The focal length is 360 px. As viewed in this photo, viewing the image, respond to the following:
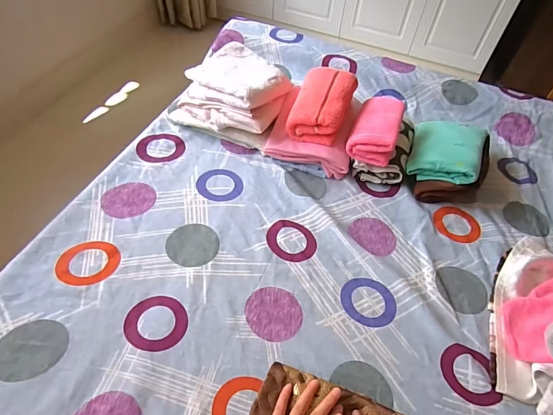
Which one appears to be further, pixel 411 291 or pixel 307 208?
pixel 307 208

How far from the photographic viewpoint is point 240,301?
0.594 meters

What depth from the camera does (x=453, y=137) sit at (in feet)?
2.553

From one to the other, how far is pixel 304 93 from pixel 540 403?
67.6 centimetres

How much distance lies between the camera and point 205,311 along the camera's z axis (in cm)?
57.8

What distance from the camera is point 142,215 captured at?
699mm

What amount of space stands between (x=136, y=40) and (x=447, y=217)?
66.13 inches

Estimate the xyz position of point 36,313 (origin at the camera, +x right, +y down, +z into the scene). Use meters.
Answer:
(-0.369, 0.165, 0.567)

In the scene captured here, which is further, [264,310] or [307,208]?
[307,208]

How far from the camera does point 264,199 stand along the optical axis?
740mm

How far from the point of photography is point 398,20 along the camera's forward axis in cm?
164.0

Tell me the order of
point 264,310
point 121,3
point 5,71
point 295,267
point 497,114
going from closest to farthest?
point 264,310
point 295,267
point 497,114
point 5,71
point 121,3

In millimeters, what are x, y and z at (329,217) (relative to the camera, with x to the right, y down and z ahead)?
(104, 22, 703)

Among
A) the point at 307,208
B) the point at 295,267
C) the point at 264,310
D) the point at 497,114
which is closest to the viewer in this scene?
the point at 264,310

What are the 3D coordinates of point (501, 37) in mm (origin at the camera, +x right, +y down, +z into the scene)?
(927, -690, 1512)

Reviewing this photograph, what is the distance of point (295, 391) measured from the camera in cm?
49.1

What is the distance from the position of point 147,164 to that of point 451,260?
63.8 centimetres

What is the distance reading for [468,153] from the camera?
28.11 inches

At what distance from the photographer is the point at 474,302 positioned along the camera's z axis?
2.010 ft

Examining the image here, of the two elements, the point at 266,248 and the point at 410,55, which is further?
the point at 410,55

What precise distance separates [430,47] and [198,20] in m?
1.099

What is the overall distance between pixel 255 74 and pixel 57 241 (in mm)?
501

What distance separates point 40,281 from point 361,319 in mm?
526
